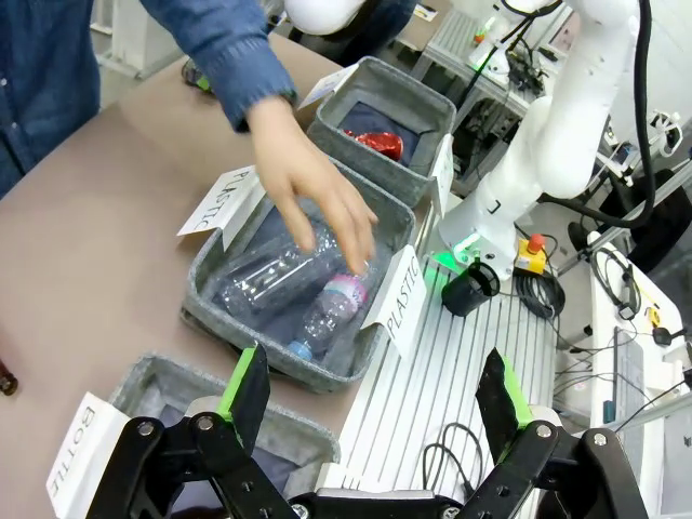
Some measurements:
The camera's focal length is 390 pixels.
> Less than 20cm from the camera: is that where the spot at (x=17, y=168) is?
No.
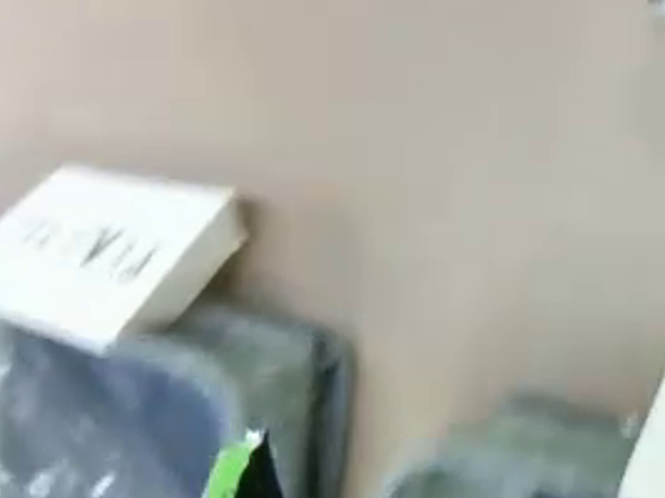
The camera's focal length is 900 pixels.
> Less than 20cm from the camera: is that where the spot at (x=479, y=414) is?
No.
